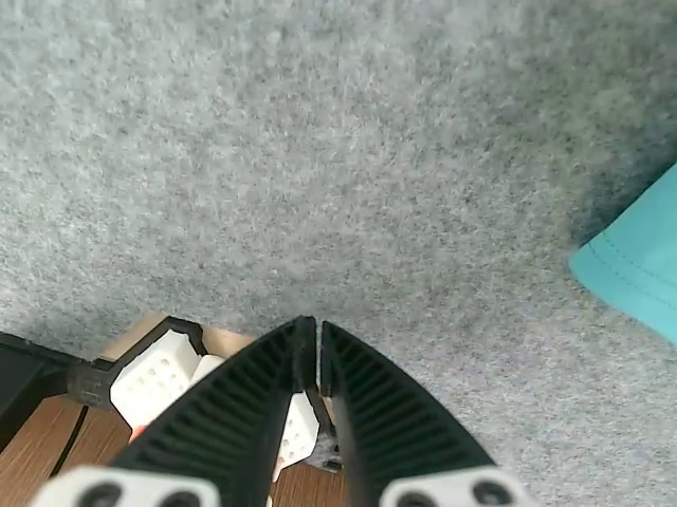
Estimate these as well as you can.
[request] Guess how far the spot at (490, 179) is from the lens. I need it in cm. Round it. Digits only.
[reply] 17
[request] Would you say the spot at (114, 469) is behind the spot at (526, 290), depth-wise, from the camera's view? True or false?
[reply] false
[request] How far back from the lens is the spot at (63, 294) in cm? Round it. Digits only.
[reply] 23
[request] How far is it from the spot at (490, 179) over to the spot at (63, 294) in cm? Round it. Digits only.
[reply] 20
